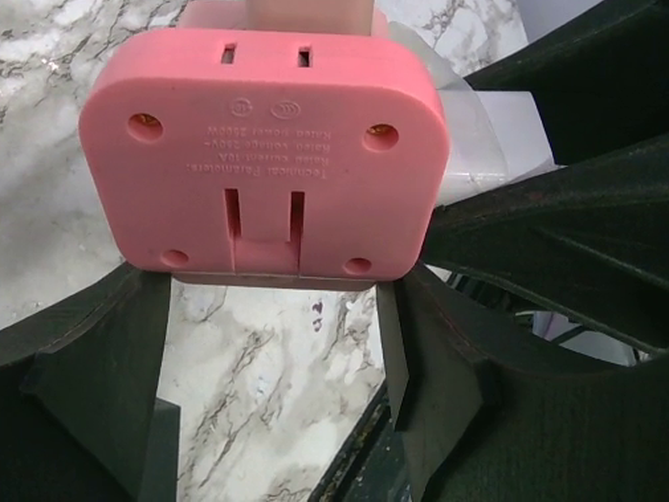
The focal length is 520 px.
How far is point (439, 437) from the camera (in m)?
0.091
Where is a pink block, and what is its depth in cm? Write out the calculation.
Location: (266, 156)
Edge pixels: (81, 119), (442, 172)
Size in the image = √((442 − 81)² + (172 − 119)²) = 365 px
Physical size ≈ 6.4 cm
Depth = focal length × physical size / size in the image = 520 × 6.4 / 365 = 9.1 cm
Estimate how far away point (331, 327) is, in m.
0.361
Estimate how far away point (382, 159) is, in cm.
9.2
